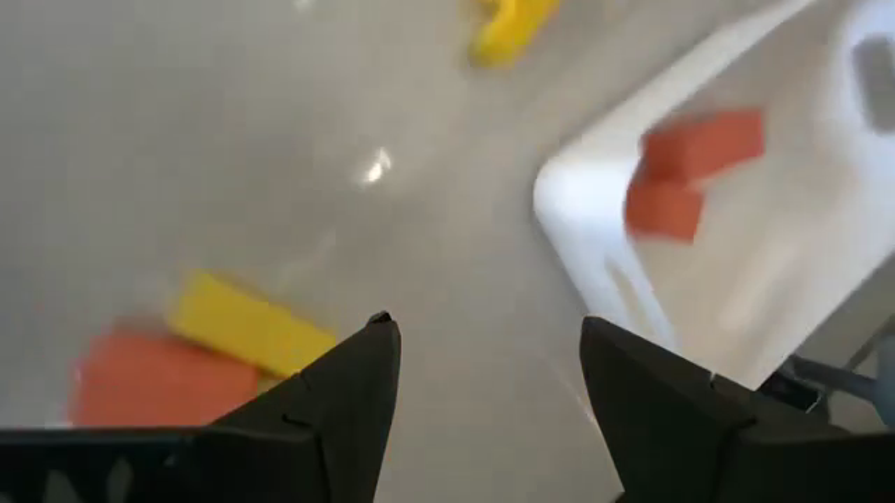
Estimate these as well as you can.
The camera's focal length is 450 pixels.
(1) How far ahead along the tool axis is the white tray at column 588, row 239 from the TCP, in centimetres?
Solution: 9.7 centimetres
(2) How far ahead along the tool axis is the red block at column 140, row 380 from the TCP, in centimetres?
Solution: 4.2 centimetres
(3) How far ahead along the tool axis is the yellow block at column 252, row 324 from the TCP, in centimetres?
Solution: 7.3 centimetres
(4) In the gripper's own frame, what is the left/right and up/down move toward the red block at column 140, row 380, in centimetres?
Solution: Left 12.5 centimetres / down 4.4 centimetres
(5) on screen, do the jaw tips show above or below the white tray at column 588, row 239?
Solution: Below
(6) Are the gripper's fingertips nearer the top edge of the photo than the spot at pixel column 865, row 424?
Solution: Yes
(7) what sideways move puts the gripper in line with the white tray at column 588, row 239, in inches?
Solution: Right 2.0 inches
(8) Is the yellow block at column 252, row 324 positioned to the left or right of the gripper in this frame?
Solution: Left
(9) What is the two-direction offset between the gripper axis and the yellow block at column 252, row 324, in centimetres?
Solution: Left 9.5 centimetres / down 3.8 centimetres
